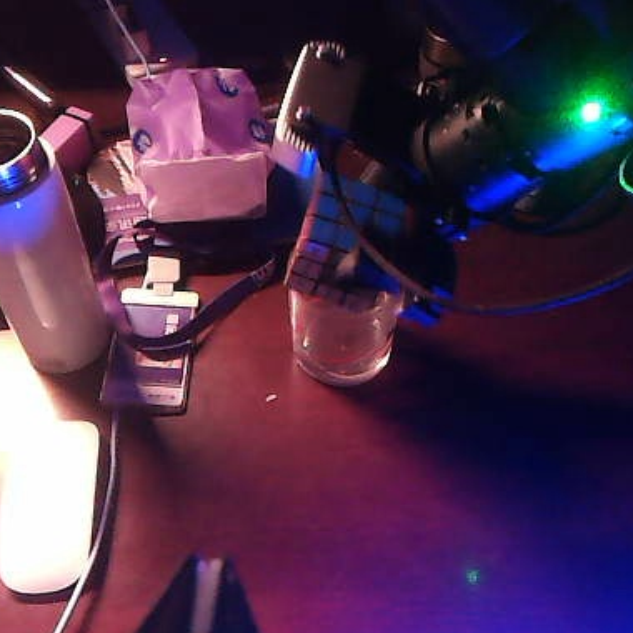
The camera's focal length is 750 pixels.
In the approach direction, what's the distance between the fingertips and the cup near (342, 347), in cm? Roughly 35.6 centimetres.
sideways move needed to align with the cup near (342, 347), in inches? Right 1.9 inches.
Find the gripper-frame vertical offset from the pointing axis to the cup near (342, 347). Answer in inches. Down 8.5 inches.
